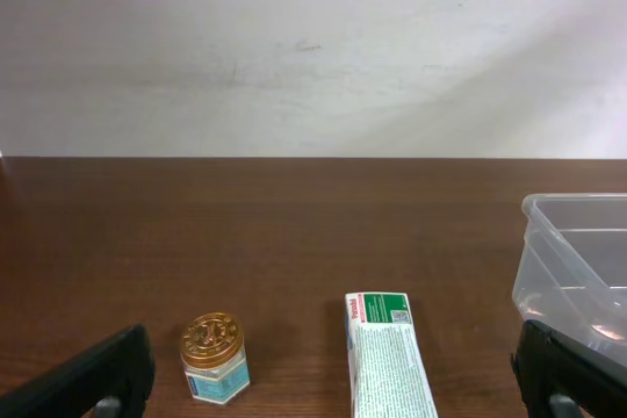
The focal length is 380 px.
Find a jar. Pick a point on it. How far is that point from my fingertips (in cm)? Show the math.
Where the fingertips would meet: at (333, 343), depth ≈ 9.5 cm
Jar: at (214, 355), depth ≈ 23.7 cm
Forward = object depth - fingertip depth = 23.7 - 9.5 = 14.2 cm
Right of the fingertips ≈ -7.7 cm
Down from the fingertips ≈ 5.8 cm
Total distance = √(forward² + right² + down²) = √(14.2² + (-7.7)² + 5.8²) = 17.2 cm
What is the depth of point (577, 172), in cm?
59.0
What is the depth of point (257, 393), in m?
0.265
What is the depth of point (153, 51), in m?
0.553
